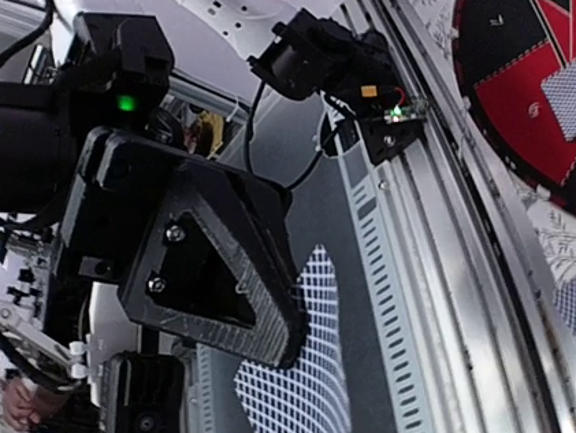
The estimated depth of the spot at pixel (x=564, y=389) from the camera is 0.273 m.
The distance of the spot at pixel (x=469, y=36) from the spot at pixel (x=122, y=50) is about 0.344 m.
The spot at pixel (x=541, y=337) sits 0.297 m from the camera.
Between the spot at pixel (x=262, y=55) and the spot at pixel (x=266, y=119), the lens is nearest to the spot at pixel (x=262, y=55).
